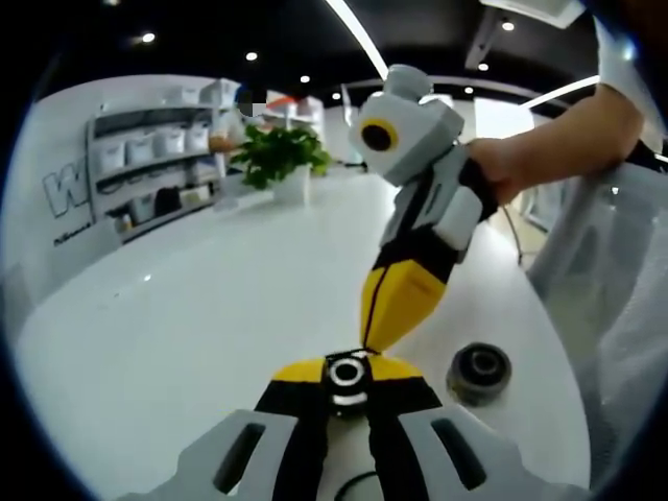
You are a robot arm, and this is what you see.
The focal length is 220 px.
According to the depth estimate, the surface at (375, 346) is 12.0 centimeters from the camera.
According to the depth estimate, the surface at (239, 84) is 241.9 centimeters from the camera.
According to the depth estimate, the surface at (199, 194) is 206.6 centimeters from the camera.
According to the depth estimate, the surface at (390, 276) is 12.7 centimeters from the camera.
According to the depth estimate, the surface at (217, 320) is 19.1 centimeters from the camera.
